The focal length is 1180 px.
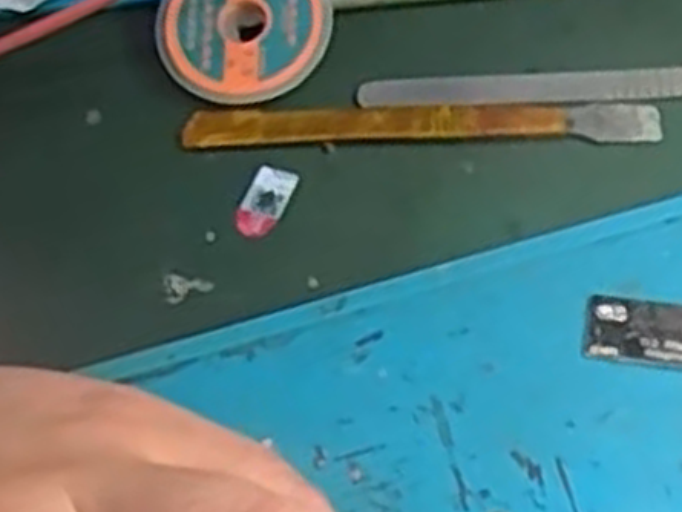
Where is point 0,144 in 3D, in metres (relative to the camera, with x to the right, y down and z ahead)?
(-0.088, -0.029, 0.313)

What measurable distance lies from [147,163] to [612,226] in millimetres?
117

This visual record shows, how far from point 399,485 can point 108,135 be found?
0.406ft

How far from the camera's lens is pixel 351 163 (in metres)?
0.298

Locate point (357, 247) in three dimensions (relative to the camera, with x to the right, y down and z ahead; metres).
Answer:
(0.004, -0.002, 0.282)

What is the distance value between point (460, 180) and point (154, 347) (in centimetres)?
8.4

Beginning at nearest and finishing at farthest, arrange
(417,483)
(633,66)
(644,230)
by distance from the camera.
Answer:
(417,483) < (644,230) < (633,66)

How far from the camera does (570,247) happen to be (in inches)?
10.81

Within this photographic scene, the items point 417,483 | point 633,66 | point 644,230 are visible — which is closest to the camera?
point 417,483

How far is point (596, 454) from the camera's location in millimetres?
248

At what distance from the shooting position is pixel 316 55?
30.5 cm

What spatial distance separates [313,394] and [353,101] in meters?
0.083

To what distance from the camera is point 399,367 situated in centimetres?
26.3

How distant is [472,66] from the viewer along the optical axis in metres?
0.306

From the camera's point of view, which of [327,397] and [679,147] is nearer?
[327,397]

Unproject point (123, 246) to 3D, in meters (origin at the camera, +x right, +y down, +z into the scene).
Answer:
(-0.052, -0.003, 0.290)

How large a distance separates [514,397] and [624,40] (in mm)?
108

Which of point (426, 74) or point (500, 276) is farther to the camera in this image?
point (426, 74)

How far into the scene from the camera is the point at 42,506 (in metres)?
0.186

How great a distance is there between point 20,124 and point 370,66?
93mm

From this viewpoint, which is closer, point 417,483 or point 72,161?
point 417,483

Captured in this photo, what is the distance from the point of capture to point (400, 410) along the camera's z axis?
0.258 m

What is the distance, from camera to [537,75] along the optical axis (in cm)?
30.2
